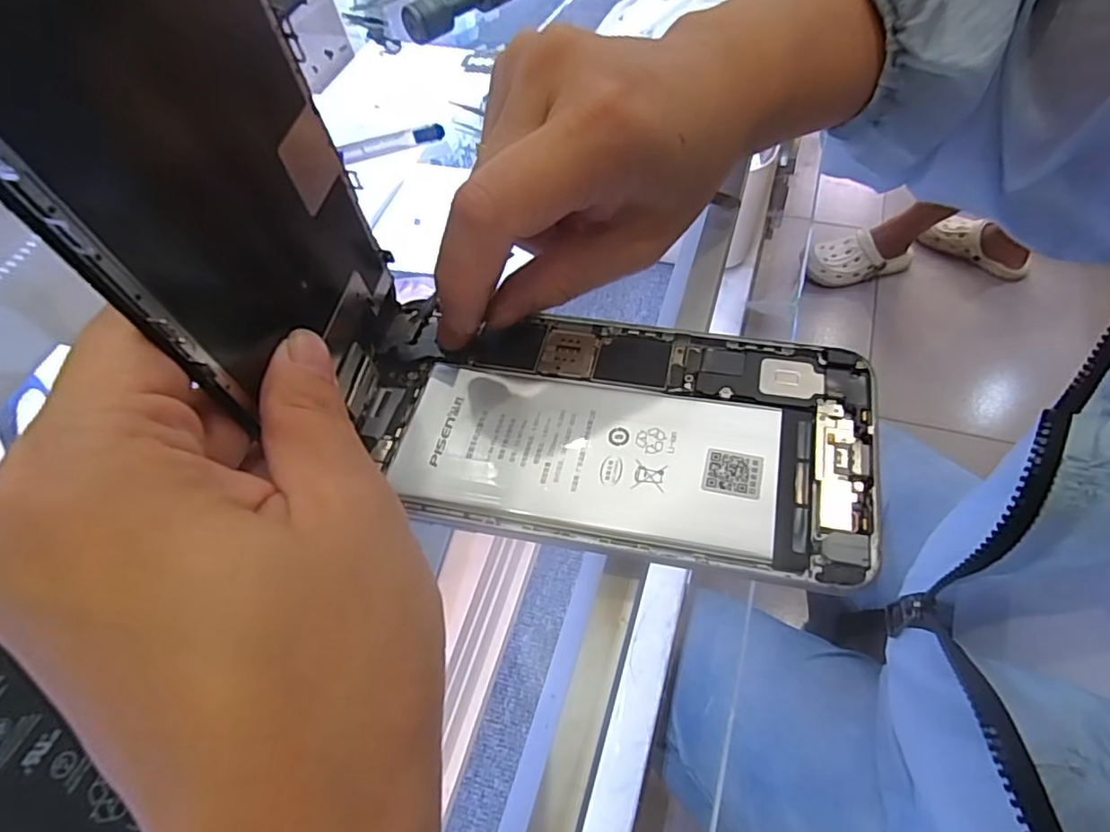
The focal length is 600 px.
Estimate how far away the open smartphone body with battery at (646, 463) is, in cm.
17.7
